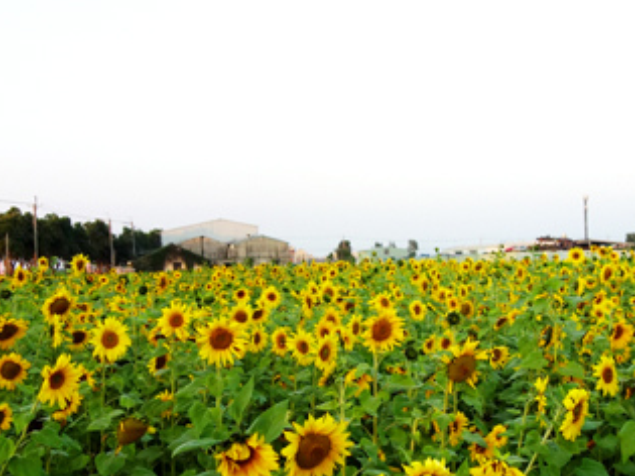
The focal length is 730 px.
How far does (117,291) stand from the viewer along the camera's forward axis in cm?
799

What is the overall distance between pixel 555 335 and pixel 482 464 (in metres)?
1.60

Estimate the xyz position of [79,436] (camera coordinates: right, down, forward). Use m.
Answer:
(-1.24, 1.05, 4.02)

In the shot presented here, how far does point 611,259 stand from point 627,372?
4.61 meters

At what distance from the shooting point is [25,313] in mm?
5247

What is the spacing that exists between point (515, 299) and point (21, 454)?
4165mm

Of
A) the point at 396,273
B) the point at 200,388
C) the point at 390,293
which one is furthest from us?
the point at 396,273

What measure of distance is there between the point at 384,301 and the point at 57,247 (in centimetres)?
7923

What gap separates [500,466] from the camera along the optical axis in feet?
6.86

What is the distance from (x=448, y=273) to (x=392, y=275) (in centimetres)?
127

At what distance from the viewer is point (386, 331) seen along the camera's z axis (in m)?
3.59

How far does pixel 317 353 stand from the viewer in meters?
3.55

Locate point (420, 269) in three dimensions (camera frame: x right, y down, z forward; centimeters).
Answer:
(137, 42, 958)

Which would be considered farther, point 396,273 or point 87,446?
point 396,273

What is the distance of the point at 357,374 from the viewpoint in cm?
304

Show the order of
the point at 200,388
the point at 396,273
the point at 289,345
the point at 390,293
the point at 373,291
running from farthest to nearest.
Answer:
the point at 396,273 → the point at 373,291 → the point at 390,293 → the point at 289,345 → the point at 200,388

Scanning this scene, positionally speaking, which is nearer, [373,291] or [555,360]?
[555,360]

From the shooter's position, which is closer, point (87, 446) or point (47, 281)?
point (87, 446)

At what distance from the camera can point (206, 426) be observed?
7.37 feet

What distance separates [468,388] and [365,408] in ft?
1.85

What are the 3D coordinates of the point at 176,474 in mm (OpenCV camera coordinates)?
(-704, 1207, 3803)

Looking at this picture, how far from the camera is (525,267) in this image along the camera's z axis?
8675mm

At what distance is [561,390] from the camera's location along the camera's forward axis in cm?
304
